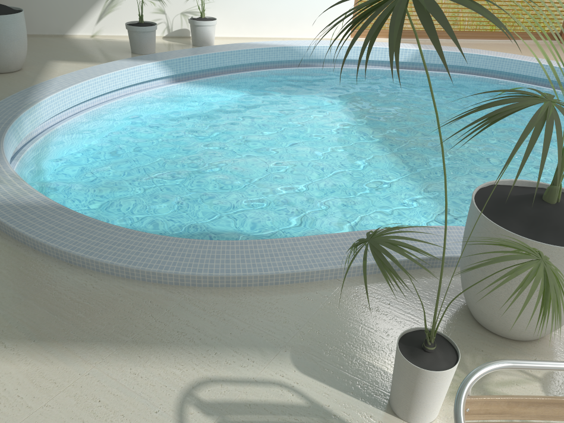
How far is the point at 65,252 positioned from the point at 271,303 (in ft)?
3.93

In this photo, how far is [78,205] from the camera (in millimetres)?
4068

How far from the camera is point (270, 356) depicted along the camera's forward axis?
8.00 feet

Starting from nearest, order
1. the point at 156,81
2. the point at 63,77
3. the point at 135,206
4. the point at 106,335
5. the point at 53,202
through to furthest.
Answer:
the point at 106,335 → the point at 53,202 → the point at 135,206 → the point at 63,77 → the point at 156,81

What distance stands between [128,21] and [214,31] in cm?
133

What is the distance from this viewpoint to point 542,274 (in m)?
1.71

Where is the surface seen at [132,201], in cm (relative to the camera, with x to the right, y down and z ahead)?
(-118, -8, 416)

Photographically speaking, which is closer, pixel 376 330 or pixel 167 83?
pixel 376 330

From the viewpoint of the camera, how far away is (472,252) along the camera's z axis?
2505mm

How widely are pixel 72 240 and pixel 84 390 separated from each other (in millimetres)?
1079

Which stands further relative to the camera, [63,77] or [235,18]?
[235,18]

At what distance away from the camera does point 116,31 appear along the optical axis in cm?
793

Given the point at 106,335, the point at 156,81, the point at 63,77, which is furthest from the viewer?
the point at 156,81

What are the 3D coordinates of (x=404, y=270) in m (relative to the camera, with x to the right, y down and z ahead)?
(0.43, 0.20, 1.83)

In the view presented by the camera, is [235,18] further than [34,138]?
Yes

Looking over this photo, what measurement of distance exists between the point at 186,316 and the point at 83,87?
3.93 metres

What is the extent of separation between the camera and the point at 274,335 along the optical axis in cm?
256

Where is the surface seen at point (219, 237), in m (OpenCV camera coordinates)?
(-0.45, 0.19, 3.78)

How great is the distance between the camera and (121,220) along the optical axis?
3.90 meters

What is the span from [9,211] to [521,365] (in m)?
3.01

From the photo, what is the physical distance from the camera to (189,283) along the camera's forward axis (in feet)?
9.35

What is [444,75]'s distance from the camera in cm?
810

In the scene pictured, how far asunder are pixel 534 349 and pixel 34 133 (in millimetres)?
4736
